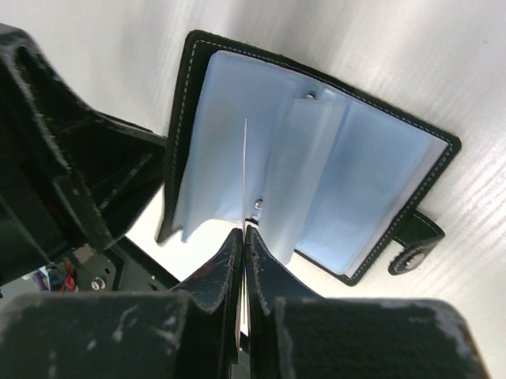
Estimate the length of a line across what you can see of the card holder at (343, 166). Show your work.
True size ≈ 13.8 cm
Edge pixels: (169, 133), (425, 192)
Size in pixels = √((425 − 169)² + (192 − 133)²) = 263 px
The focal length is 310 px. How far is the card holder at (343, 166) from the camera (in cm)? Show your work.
Depth = focal length × true size / size in pixels = 310 × 13.8 / 263 = 16.3 cm
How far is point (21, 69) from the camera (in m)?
0.102
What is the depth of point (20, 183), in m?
0.114
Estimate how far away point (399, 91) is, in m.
0.153
